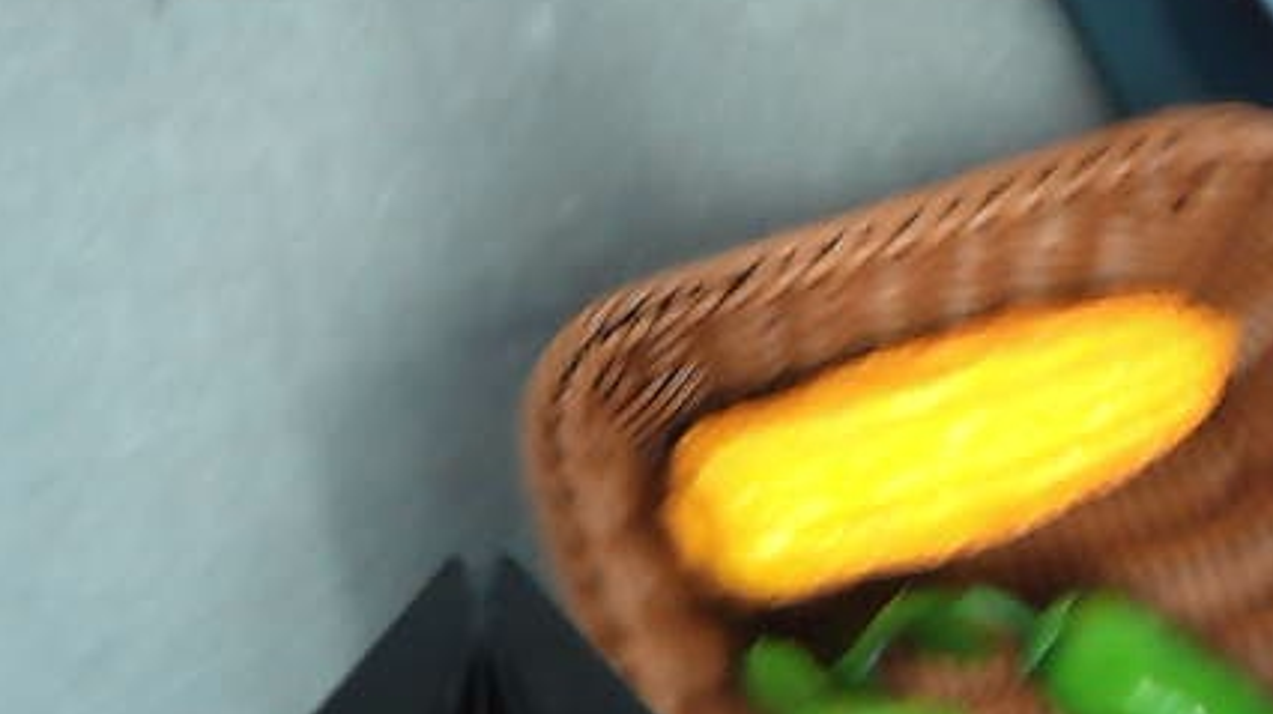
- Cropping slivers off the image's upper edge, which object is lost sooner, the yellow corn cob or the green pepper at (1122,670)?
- The yellow corn cob.
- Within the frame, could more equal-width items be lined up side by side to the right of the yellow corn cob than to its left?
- No.
